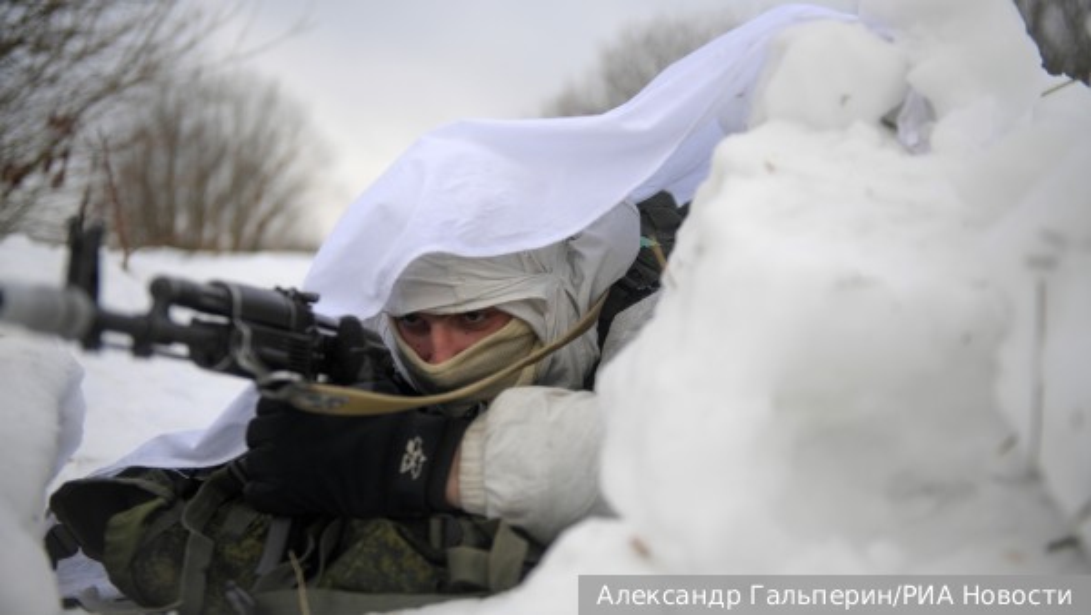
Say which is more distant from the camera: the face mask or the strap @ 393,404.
the face mask
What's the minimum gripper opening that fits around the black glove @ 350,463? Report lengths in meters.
0.092 metres
